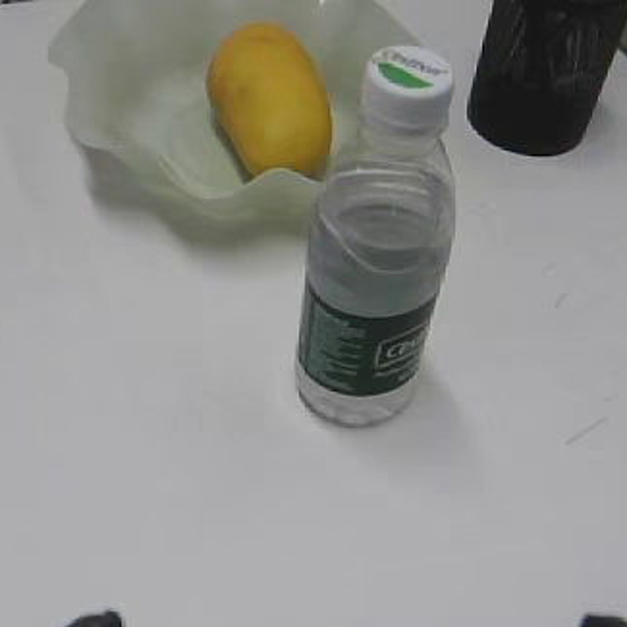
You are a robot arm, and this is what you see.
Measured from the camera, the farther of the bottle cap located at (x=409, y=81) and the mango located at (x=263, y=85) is the mango.
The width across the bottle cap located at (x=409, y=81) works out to 1.2 inches.
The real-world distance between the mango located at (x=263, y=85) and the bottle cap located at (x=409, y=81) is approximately 8.4 inches.
